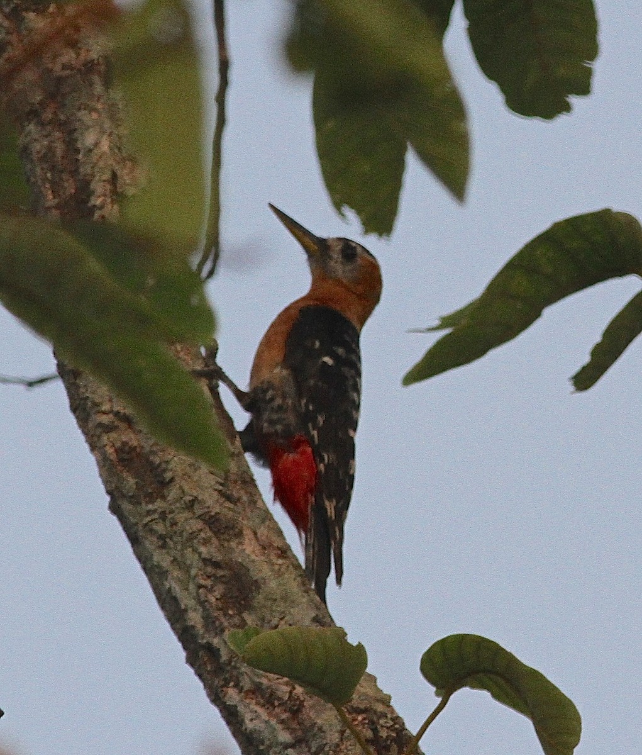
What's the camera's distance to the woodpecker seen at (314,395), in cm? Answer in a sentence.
The camera is separated from the woodpecker seen at (314,395) by 74.3 cm.

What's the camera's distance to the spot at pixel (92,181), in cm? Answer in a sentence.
The camera is separated from the spot at pixel (92,181) by 50.3 cm.

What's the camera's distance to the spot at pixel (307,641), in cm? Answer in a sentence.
The camera is separated from the spot at pixel (307,641) by 36.9 cm.

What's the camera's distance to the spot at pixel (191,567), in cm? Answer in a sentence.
The camera is separated from the spot at pixel (191,567) by 45.9 cm.

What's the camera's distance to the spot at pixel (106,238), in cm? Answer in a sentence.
The camera is separated from the spot at pixel (106,238) by 27.4 cm.

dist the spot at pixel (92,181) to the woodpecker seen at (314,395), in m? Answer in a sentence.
distance from the spot at pixel (92,181) to the woodpecker seen at (314,395) is roughly 0.260 m

